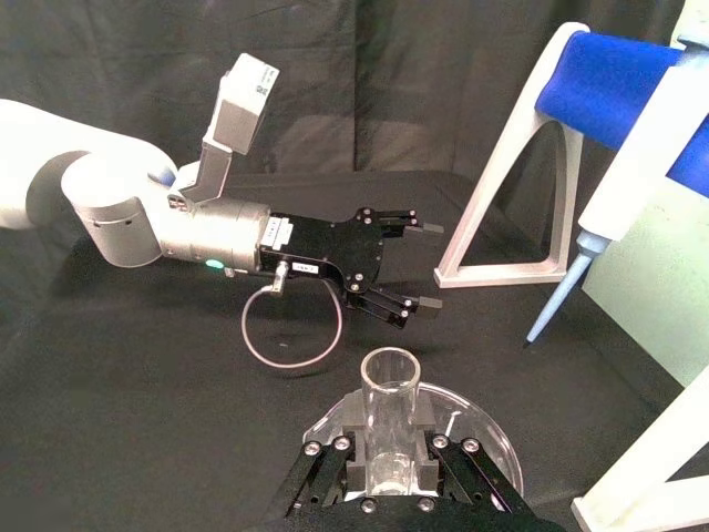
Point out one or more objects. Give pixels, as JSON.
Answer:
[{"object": "test tube", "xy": [390, 382]}]

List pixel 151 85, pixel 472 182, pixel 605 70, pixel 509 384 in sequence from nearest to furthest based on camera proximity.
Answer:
pixel 605 70, pixel 509 384, pixel 151 85, pixel 472 182

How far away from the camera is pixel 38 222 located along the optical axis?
346mm

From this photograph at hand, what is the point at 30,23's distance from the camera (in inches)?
23.60

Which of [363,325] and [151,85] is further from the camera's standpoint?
[151,85]

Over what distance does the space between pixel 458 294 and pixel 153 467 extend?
344 millimetres

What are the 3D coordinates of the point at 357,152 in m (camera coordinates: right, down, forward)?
(0.007, -0.204, 0.779)

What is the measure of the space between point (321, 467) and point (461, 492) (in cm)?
4.1

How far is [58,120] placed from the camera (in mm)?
362

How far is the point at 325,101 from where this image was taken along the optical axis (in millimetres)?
710

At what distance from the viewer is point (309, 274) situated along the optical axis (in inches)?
13.89

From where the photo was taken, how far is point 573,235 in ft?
2.674

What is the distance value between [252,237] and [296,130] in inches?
17.54

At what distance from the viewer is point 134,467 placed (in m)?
0.308

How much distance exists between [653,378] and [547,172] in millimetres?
471

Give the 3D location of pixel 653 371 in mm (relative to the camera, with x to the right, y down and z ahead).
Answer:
(293, 103, 423)

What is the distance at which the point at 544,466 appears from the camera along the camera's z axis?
1.097 feet

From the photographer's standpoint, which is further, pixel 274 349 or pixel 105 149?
pixel 274 349
